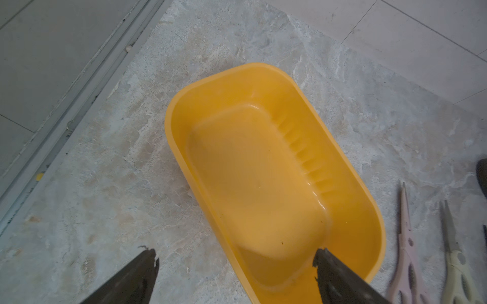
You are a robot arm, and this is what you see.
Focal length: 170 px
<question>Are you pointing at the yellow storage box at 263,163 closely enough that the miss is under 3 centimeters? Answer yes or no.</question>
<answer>no</answer>
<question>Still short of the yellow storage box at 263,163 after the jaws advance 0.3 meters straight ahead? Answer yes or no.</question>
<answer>no</answer>
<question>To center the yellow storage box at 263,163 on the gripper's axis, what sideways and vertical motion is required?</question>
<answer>right 3.7 centimeters / down 2.6 centimeters</answer>
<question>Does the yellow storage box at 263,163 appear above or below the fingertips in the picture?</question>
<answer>above</answer>
